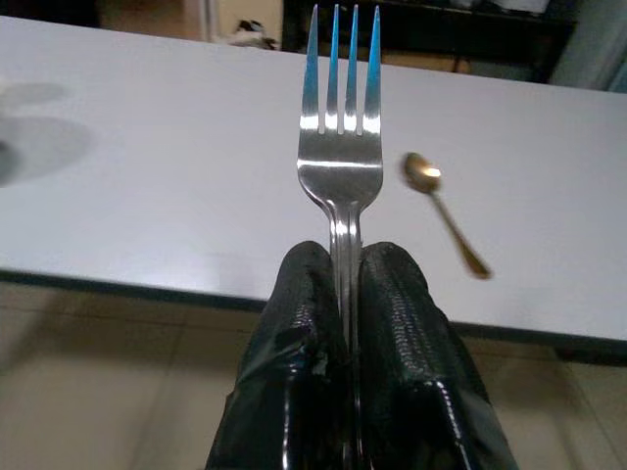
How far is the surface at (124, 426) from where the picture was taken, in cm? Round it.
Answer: 79 cm.
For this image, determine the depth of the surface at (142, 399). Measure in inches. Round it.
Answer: The depth is 32 in.
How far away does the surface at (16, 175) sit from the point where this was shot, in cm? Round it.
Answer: 33 cm or so.
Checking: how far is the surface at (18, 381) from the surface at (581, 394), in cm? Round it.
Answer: 122 cm
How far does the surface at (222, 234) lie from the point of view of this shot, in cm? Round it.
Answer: Estimated at 29 cm.
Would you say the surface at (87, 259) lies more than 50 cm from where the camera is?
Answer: No
